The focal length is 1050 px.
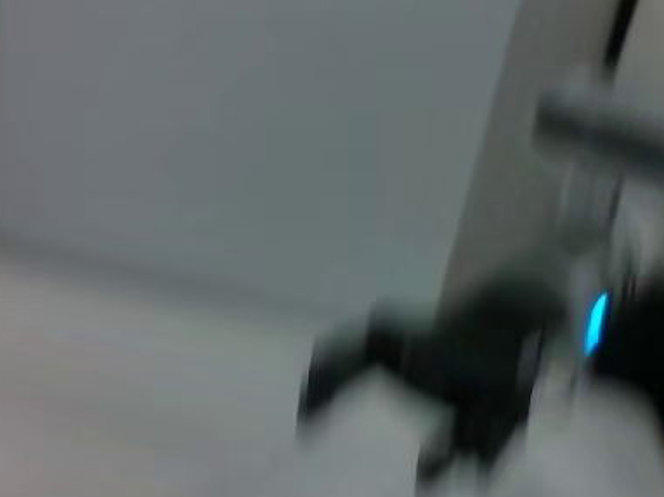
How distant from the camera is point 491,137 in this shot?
0.90m

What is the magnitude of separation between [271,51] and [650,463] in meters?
0.43

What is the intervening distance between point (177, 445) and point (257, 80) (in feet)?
0.96

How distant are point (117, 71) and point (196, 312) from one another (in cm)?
20.3

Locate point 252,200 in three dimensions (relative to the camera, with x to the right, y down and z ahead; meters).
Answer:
(-0.065, -0.040, 0.866)

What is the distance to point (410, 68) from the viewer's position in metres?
0.82

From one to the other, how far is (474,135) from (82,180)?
1.039ft

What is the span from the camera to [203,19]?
808 mm

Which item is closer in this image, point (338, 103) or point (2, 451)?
point (2, 451)

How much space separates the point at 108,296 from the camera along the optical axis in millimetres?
874

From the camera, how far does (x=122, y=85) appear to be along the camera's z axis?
0.83m

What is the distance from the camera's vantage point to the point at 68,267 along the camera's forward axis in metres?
0.90

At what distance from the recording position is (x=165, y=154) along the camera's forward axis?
2.802 ft

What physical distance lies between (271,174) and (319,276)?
3.86 inches

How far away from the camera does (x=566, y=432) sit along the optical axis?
0.83 m

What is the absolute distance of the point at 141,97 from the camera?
0.83 meters

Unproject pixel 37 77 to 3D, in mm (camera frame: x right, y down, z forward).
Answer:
(-226, -131, 832)

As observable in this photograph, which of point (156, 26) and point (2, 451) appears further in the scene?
point (156, 26)

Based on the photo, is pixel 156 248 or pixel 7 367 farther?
pixel 156 248

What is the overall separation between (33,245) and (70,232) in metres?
0.03

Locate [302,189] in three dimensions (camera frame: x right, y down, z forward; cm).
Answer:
(-2.4, -4.8, 86.2)
